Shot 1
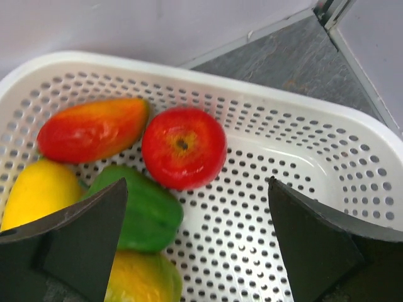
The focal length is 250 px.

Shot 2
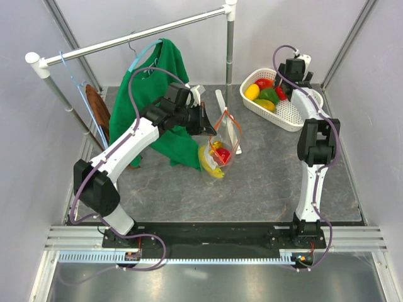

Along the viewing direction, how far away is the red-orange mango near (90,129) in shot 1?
The camera is 0.225 meters from the red-orange mango near (90,129) in shot 1.
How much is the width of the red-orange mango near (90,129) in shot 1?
Probably around 0.056 meters.
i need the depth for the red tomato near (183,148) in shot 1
Depth: 0.209 meters.
